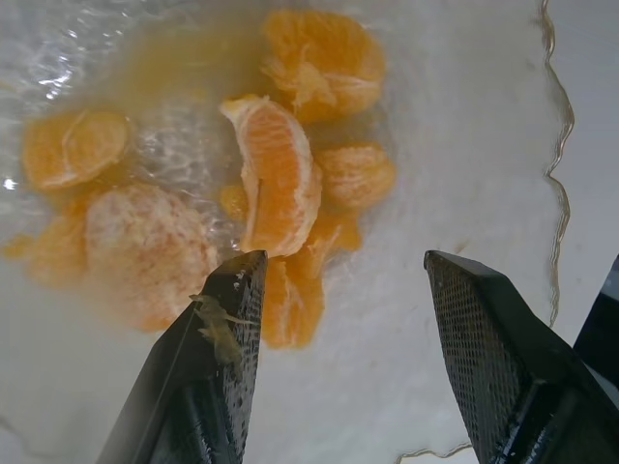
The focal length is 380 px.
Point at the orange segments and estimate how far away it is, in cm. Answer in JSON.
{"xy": [280, 179], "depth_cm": 12.3}
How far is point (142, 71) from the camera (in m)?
0.12
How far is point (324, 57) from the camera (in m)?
0.12
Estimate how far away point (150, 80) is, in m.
0.13
